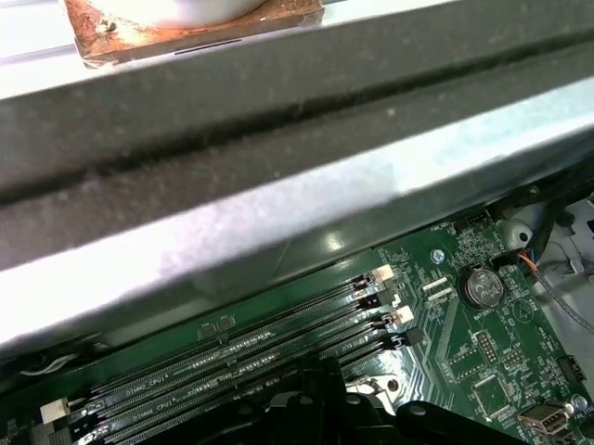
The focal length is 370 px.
Input: distance from pixel 561,91 to pixel 402,238, in inches? Roughly is fine.
Output: 6 inches.
Input: checking depth order, pixel 230,333 or pixel 561,91 nearer the camera?
Output: Pixel 561,91.
Input: How far is pixel 442,374 from where the picture was taken, in inches? Roughly is fine.
Output: 7 inches.
Input: Find the real distance, not the image one, between pixel 230,333 and pixel 421,340. In inches, please. Roughly is fine.
Output: 4 inches.
Input: Estimate how far from the lens pixel 260,366 is. In inches, please. Roughly is fine.
Output: 6 inches.
Input: how far away is pixel 402,238 from the camera in this shot
In inches, please. Roughly is fine.
Output: 8 inches.
Input: From the camera, how far is pixel 421,340, in inches? Roughly is fine.
Output: 7 inches.
Input: Give me the range from the camera to pixel 469,410. In inches, please. Roughly is fine.
Output: 7 inches.
